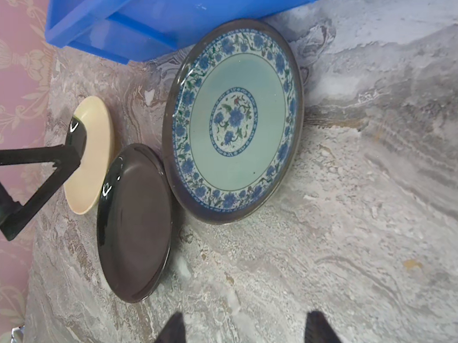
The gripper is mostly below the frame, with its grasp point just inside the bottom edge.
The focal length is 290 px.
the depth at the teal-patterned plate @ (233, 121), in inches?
9.7 inches

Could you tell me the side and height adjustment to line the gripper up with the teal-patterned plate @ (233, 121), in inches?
0.3 inches to the left and 0.3 inches up

